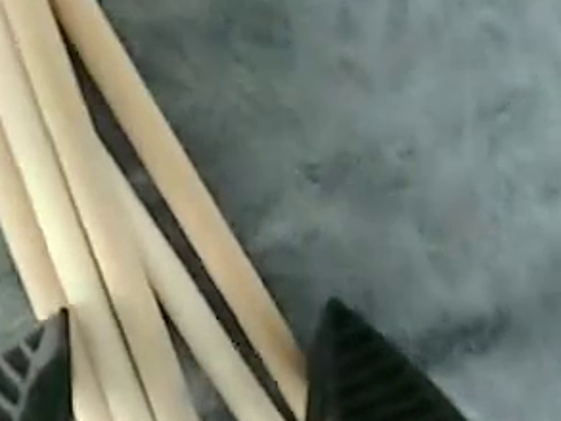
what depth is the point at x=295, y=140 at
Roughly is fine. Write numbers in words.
five inches
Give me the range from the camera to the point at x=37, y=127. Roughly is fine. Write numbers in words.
five inches
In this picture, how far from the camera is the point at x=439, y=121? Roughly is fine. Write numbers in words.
five inches
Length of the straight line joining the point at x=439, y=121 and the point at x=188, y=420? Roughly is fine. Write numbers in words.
two inches
